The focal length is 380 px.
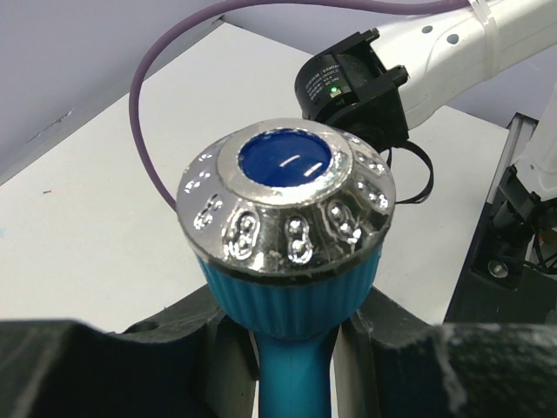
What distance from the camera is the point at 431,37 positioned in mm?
243

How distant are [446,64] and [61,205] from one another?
59.5 centimetres

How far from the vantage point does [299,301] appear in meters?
0.066

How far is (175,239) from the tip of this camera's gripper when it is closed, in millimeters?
461

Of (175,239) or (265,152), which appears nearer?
(265,152)

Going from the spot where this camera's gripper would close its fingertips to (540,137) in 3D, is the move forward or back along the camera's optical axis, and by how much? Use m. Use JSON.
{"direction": "forward", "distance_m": 0.249}

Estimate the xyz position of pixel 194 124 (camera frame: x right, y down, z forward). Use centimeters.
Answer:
(-15.6, -15.8, 72.7)

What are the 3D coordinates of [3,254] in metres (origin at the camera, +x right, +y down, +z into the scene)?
(-0.392, 0.066, 0.570)

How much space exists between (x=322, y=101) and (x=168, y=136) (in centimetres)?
51.2

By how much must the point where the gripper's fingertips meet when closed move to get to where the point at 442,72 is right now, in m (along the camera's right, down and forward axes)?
(0.101, -0.109, 0.095)

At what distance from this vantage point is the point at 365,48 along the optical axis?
26.1 centimetres

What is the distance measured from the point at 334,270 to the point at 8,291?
613mm

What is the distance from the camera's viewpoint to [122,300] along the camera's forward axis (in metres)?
0.526

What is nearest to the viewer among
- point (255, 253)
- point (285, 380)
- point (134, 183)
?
point (255, 253)

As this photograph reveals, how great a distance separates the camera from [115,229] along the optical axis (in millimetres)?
592

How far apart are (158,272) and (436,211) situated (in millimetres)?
441

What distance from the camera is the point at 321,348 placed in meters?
0.091

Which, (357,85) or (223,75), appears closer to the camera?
(357,85)

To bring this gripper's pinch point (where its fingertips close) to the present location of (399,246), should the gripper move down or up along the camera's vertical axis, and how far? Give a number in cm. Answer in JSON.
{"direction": "down", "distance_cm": 4.0}

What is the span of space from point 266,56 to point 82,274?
58.9 cm

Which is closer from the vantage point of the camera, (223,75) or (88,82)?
(88,82)

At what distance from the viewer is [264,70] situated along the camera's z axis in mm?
826

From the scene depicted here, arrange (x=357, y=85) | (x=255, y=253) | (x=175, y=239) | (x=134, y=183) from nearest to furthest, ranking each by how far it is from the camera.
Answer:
(x=255, y=253)
(x=357, y=85)
(x=175, y=239)
(x=134, y=183)

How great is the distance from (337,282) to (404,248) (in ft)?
1.741

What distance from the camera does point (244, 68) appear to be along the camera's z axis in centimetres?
83.1

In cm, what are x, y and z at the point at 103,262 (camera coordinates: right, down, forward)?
(-24.9, 7.7, 56.0)

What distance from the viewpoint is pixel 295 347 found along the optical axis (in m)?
0.089
